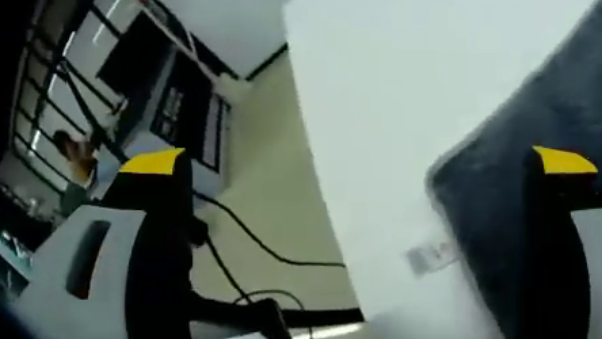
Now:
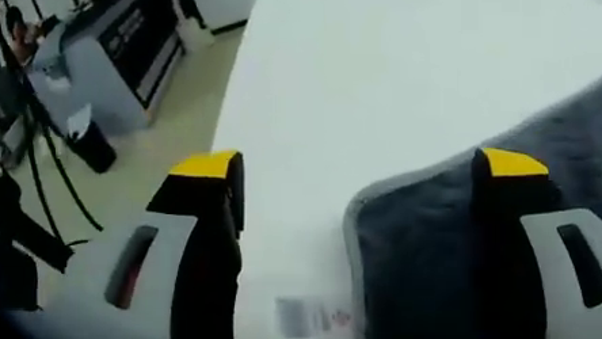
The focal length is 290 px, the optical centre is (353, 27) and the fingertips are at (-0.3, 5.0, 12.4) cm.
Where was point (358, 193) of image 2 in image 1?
[429, 168]
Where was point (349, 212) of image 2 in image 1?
[426, 183]
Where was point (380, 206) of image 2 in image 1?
[443, 172]
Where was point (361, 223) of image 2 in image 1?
[436, 187]
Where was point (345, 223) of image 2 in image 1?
[426, 191]
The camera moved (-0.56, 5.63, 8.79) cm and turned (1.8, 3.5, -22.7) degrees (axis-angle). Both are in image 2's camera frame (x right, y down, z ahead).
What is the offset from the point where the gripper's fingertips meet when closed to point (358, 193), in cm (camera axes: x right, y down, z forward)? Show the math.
Match in image 1: (429, 168)
Lens distortion: too large to triangulate
Estimated depth ≈ 15.2 cm
Right of the camera ≈ 0.3 cm
Down from the camera ≈ 9.9 cm
From the fingertips = (right, down, depth) − fingertips = (0.3, 9.9, 15.2) − (-0.3, 5.0, 12.4) = (0.6, 4.9, 2.8) cm
Would closing now pinch that exact spot? no
